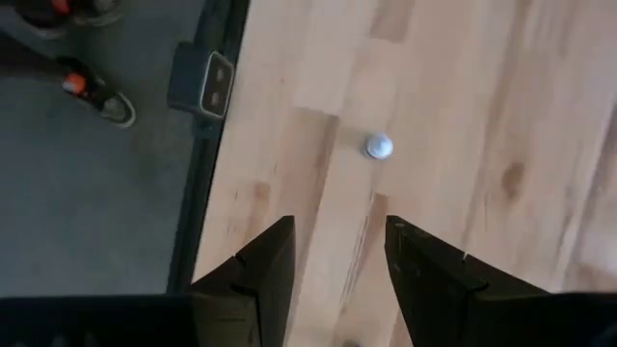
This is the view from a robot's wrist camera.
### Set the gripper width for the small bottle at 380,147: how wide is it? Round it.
2cm

